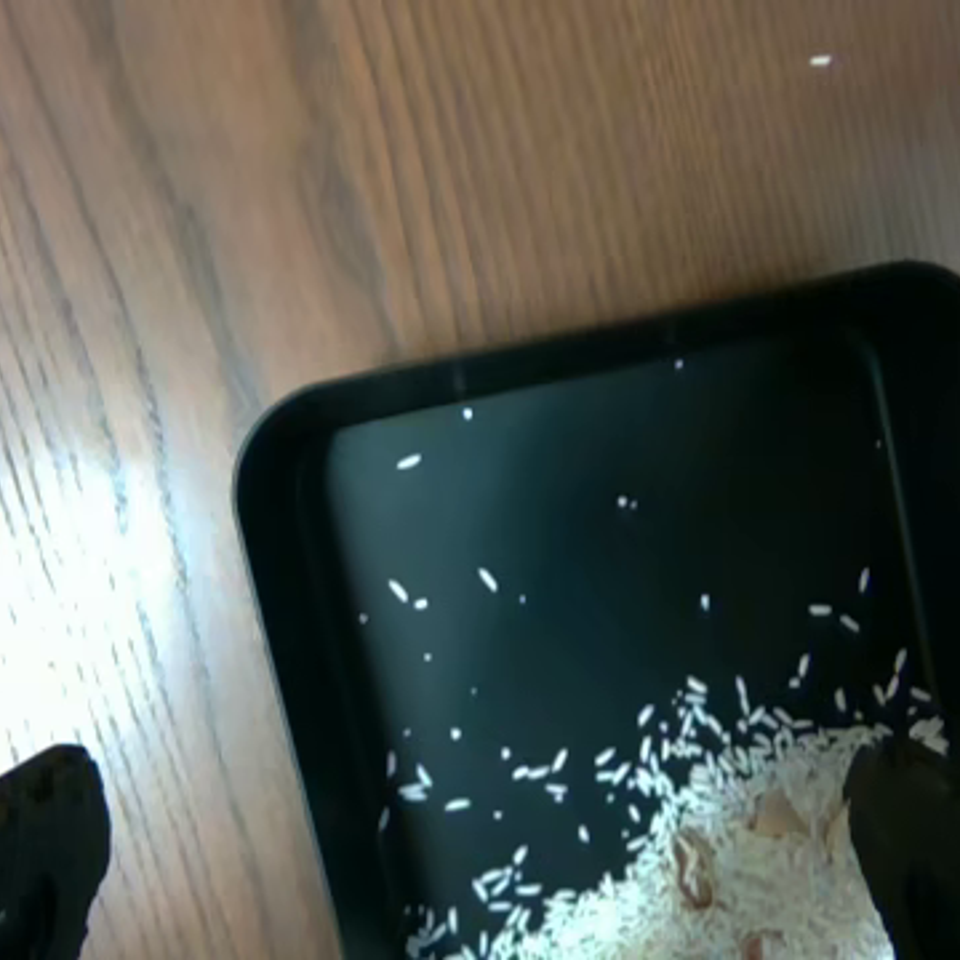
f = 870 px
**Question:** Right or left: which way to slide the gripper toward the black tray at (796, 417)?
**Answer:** For the black tray at (796, 417), it's right.

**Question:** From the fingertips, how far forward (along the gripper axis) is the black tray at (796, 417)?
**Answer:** Approx. 6.1 in.

